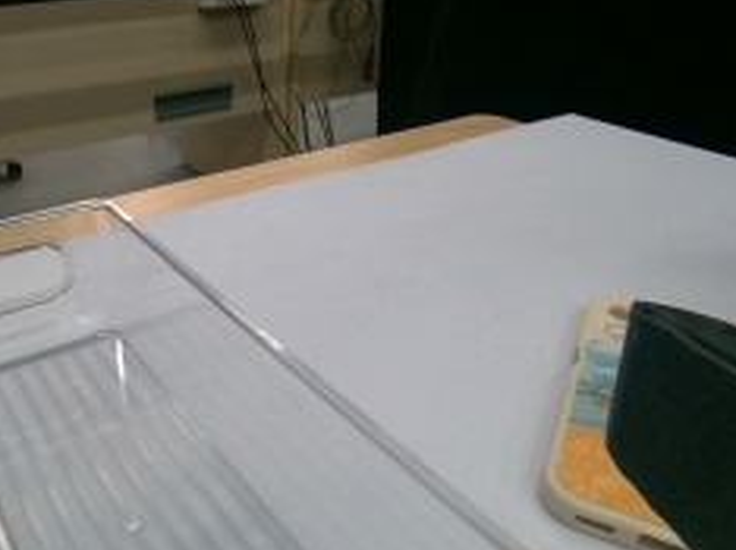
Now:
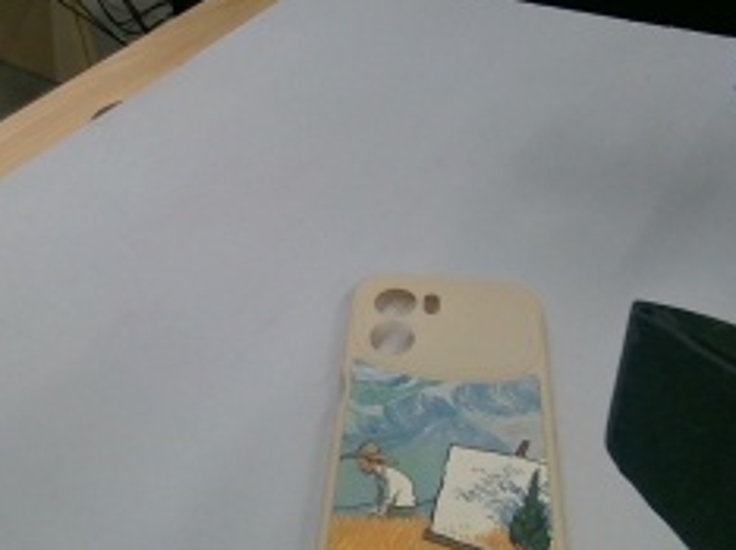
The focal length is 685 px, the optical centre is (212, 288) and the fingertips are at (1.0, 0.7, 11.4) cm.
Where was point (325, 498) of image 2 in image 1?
[561, 414]
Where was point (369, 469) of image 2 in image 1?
[603, 404]
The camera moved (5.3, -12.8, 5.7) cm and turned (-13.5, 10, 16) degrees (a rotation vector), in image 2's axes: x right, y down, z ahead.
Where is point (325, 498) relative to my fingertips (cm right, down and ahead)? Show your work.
Match in image 1: (561, 414)
Lens distortion: small
With the camera's turn undone = (561, 414) rotated by (13.5, -10, -16) degrees = (420, 172)
Disparity in y = 172 - 498 = -326 px
Pixels from centre = 172 - 288 = -116 px
Depth = (focal length · move down - pixels from centre · move ahead) / disparity = (685 · (-12.8) - (-116) · 5.7) / (-326) = (-8768 - (-661.2)) / (-326) = -8106.8 / (-326) = 24.9 cm
Right of the camera = (x - centre x) · depth / focal length = (325 - 212) · 24.9 / 685 = 4.1 cm
Down from the camera = (y - centre y) · depth / focal length = (498 - 288) · 24.9 / 685 = 7.6 cm
Offset = (right, down, depth) - fingertips = (4.1, 7.6, 24.9) - (1.0, 0.7, 11.4) = (3.1, 6.9, 13.5) cm
Between the fingers? no
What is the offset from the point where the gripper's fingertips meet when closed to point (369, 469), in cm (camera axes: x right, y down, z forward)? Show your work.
Match in image 1: (603, 404)
Lens distortion: small
With the camera's turn undone = (603, 404) rotated by (13.5, -10, -16) degrees = (454, 152)
Disparity in y = 152 - 469 = -317 px
Pixels from centre = 152 - 288 = -136 px
Depth = (focal length · move down - pixels from centre · move ahead) / disparity = (685 · (-12.8) - (-136) · 5.7) / (-317) = (-8768 - (-775.2)) / (-317) = -7992.8 / (-317) = 25.2 cm
Right of the camera = (x - centre x) · depth / focal length = (369 - 212) · 25.2 / 685 = 5.8 cm
Down from the camera = (y - centre y) · depth / focal length = (469 - 288) · 25.2 / 685 = 6.7 cm
Offset = (right, down, depth) - fingertips = (5.8, 6.7, 25.2) - (1.0, 0.7, 11.4) = (4.8, 6.0, 13.8) cm
Between the fingers? no
